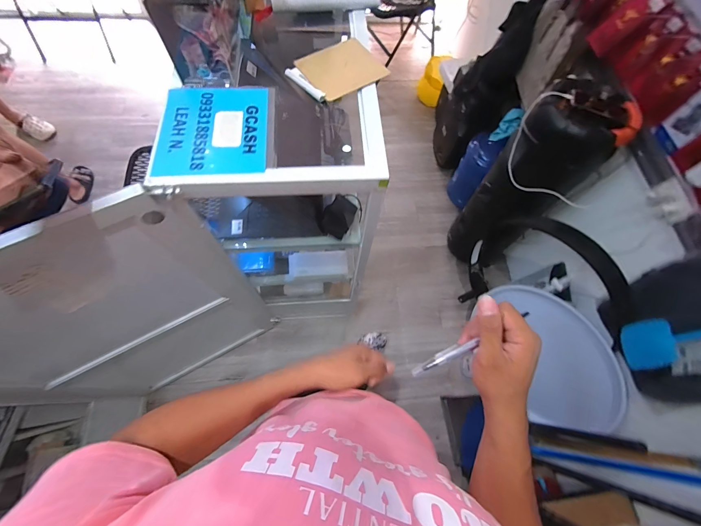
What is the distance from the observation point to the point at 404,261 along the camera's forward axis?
1529 mm

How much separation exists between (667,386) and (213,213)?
51.40 inches

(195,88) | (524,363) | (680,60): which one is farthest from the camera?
(680,60)

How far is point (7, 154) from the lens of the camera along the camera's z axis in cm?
34.0

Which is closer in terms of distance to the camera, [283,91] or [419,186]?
[283,91]

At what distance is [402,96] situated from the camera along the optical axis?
6.778ft

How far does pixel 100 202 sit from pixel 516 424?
25.00 inches

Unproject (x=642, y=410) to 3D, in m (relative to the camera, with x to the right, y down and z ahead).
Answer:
(0.908, 0.460, 0.919)

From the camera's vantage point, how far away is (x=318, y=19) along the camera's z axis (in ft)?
3.217

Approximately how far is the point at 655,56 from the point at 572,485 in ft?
4.396

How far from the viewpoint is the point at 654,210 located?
0.818 metres

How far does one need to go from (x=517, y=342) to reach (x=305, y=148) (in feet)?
2.689

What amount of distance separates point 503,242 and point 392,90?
1385 mm

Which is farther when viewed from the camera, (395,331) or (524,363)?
(395,331)

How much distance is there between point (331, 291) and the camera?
3.817ft

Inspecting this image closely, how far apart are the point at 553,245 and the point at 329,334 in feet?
3.521

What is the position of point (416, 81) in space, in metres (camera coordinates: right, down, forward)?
(0.475, -1.312, 2.137)

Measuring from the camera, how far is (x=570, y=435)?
3.784 feet

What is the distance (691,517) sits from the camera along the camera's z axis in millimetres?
674

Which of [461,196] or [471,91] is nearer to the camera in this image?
[471,91]

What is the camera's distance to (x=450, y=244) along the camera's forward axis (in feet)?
5.309

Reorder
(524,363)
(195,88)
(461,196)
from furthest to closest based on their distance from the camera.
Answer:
(461,196) → (195,88) → (524,363)

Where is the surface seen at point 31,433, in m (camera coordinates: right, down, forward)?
(-0.839, 0.448, 0.778)
